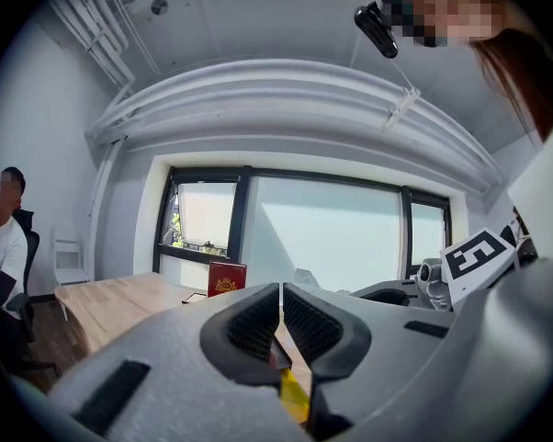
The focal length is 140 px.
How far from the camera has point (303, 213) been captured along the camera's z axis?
4.089 feet

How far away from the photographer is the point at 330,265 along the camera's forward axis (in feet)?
3.864

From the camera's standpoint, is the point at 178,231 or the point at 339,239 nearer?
the point at 339,239

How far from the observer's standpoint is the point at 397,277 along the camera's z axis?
43.53 inches

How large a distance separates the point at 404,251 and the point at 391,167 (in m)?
0.843

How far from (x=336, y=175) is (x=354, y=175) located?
0.546 ft

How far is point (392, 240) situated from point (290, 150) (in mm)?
1328

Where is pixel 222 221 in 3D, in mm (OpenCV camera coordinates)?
(-571, 12, 1421)

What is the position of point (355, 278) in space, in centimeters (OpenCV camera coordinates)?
(74.3, 55.2, 114.7)

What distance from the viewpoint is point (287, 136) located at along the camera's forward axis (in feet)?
3.257

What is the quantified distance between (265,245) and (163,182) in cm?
128.1

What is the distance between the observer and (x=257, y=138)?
100.5cm

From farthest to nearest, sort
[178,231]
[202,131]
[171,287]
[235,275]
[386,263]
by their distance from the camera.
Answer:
[178,231], [386,263], [202,131], [171,287], [235,275]

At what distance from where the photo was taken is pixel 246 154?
1033mm

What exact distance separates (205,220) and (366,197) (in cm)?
171.2

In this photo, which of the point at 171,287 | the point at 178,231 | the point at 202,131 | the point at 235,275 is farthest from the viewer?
the point at 178,231

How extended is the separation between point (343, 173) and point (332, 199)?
271mm

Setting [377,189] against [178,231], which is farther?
[178,231]

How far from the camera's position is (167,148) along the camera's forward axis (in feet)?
3.444

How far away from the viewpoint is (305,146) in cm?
97.0

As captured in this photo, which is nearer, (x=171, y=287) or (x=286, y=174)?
(x=171, y=287)

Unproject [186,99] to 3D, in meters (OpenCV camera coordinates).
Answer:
(-0.654, -0.857, 0.685)

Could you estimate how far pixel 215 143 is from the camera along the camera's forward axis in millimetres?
1015
